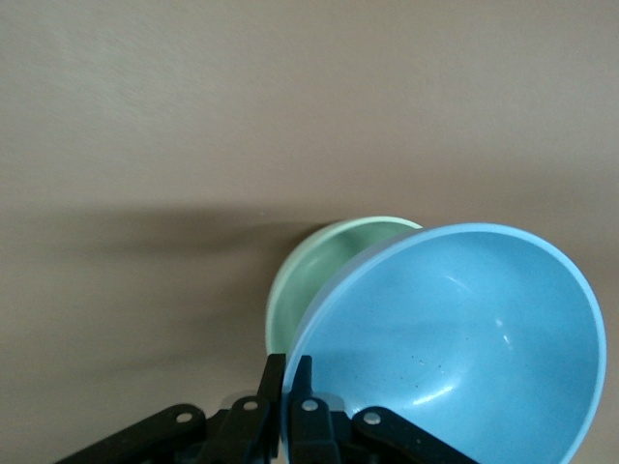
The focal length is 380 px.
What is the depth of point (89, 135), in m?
0.206
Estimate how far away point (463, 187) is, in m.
0.306
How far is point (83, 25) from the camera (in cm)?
19.4
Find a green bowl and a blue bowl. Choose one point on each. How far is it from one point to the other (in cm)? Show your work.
Green bowl: pixel (323, 253), depth ≈ 23.7 cm
Blue bowl: pixel (465, 328), depth ≈ 17.0 cm
Offset across the image ≈ 7.0 cm
Depth offset = 23.7 − 17.0 = 6.7 cm
Total distance = √(offset across the image² + depth offset²) = √(7.0² + 6.7²) = 9.7 cm
